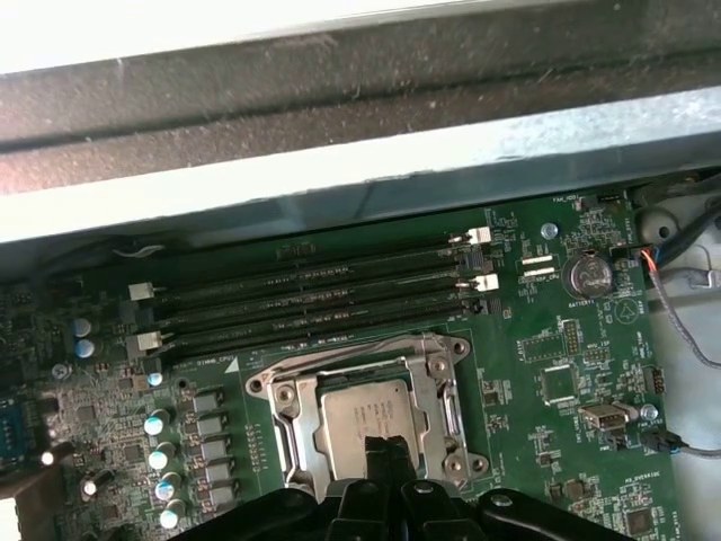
[request] whats closer to the camera the surface at (713, 348) or the surface at (128, 502)
[reply] surface at (128, 502)
[request] Report the depth value at the cpu cover @ (361, 358). Report lengths in cm.
[reply] 20.1
[request] The surface at (309, 222) is how far from the camera, in cm?
[reply] 18.2
